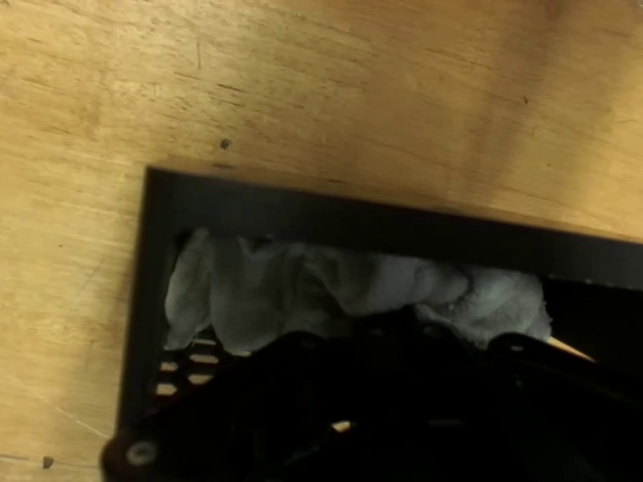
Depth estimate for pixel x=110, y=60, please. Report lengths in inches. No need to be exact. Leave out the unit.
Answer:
8
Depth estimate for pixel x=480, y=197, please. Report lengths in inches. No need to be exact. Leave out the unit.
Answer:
10
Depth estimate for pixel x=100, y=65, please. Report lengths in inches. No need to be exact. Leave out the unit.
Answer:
8
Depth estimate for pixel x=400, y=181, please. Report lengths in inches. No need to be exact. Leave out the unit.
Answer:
9
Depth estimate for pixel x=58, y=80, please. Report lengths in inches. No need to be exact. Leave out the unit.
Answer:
8
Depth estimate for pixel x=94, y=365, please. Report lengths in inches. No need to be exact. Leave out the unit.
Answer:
9
